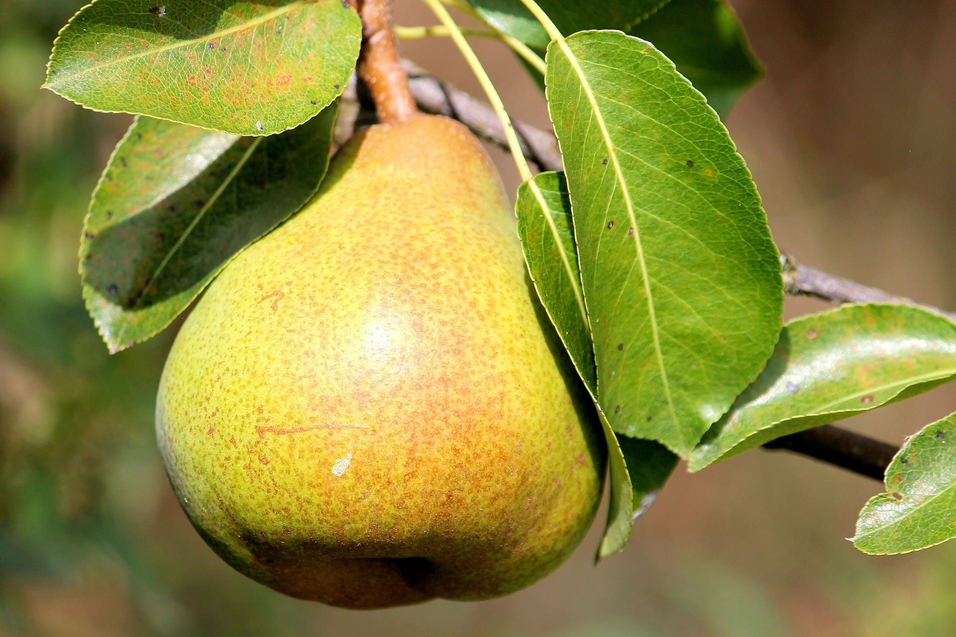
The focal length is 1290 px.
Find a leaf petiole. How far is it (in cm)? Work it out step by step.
Position in the image: (474, 33)
Endpoints: (396, 25), (539, 55)
Span in the image = √((539 - 396)² + (55 - 25)²) = 146 px
Real span ≈ 3.1 cm
Distance from the camera = focal length × real span / span in the image = 1290 × 3.1 / 146 = 27.4 cm
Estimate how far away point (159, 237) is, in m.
0.25
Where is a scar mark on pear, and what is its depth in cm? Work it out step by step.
Position in the image: (305, 428)
Endpoints: (255, 432), (370, 427)
Span in the image = √((370 - 255)² + (432 - 427)²) = 115 px
Real span ≈ 1.9 cm
Distance from the camera = focal length × real span / span in the image = 1290 × 1.9 / 115 = 21.3 cm
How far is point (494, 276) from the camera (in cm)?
22.8
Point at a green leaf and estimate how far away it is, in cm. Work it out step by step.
Position in the image: (661, 238)
Endpoints: (613, 32), (705, 430)
Span in the image = √((705 - 613)² + (430 - 32)²) = 408 px
Real span ≈ 7.0 cm
Distance from the camera = focal length × real span / span in the image = 1290 × 7.0 / 408 = 22.1 cm
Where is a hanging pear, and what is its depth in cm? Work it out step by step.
Position in the image: (382, 392)
Endpoints: (375, 606), (394, 125)
Span in the image = √((394 - 375)² + (606 - 125)²) = 481 px
Real span ≈ 8.2 cm
Distance from the camera = focal length × real span / span in the image = 1290 × 8.2 / 481 = 22.0 cm
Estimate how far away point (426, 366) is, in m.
0.21
